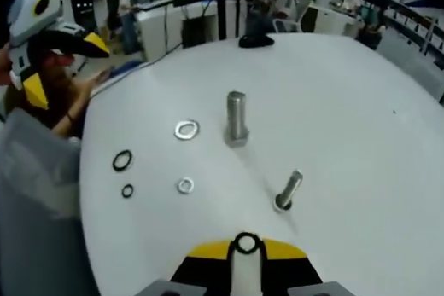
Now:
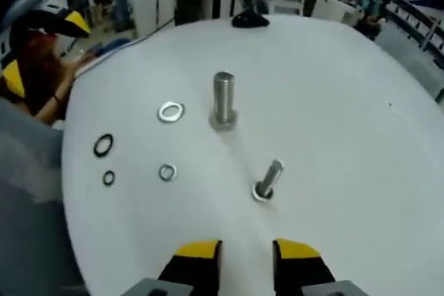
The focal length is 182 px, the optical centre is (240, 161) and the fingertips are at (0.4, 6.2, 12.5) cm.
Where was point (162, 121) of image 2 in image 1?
[179, 138]
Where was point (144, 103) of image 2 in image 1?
[161, 122]
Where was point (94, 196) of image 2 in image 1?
[113, 208]
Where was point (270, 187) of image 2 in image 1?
[289, 198]
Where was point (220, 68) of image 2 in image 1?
[232, 88]
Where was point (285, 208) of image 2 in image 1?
[304, 217]
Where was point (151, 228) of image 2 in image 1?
[169, 236]
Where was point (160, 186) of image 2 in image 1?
[178, 199]
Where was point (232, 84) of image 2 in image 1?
[244, 102]
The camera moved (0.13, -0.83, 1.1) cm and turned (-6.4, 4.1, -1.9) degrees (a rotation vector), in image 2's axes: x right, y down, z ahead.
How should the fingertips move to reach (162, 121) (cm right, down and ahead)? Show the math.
Match in image 1: (179, 138)
Lens distortion: small
Corrected for the turn = (179, 138) rotated by (6.4, -4.1, 1.9) degrees = (164, 114)
Shift in y = 114 - 121 = -7 px, too small to triangulate
Estimated depth ≈ 20.8 cm
Right of the camera ≈ -9.8 cm
Down from the camera ≈ -5.0 cm
Offset = (right, down, depth) - fingertips = (-9.8, -5.0, 20.8) - (0.4, 6.2, 12.5) = (-10.2, -11.2, 8.3) cm
Between the fingers? no
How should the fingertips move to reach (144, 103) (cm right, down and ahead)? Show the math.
Match in image 1: (161, 122)
Lens distortion: too large to triangulate
Estimated depth ≈ 22.2 cm
Right of the camera ≈ -13.6 cm
Down from the camera ≈ -8.2 cm
Offset = (right, down, depth) - fingertips = (-13.6, -8.2, 22.2) - (0.4, 6.2, 12.5) = (-14.0, -14.4, 9.7) cm
Between the fingers? no
